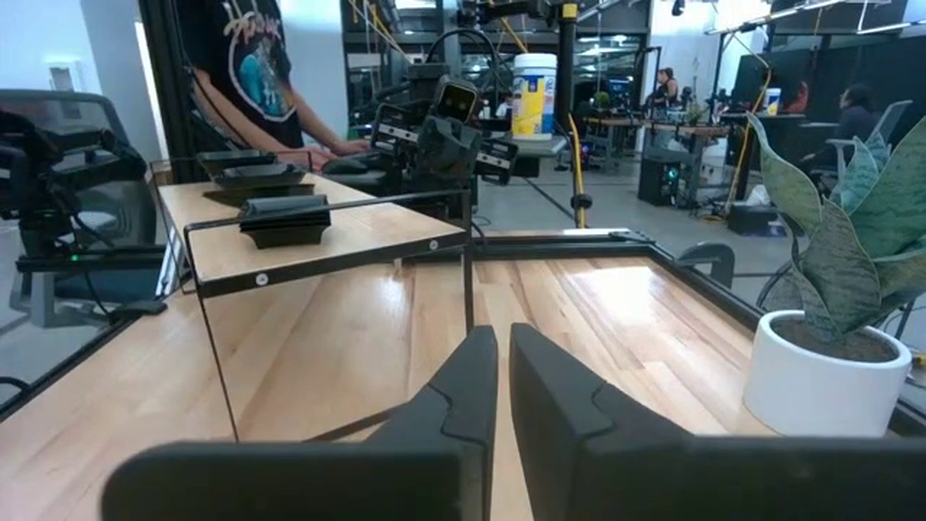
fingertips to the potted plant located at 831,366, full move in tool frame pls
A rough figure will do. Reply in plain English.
To get to the potted plant located at 831,366: 25 cm right, 13 cm down and 19 cm forward.
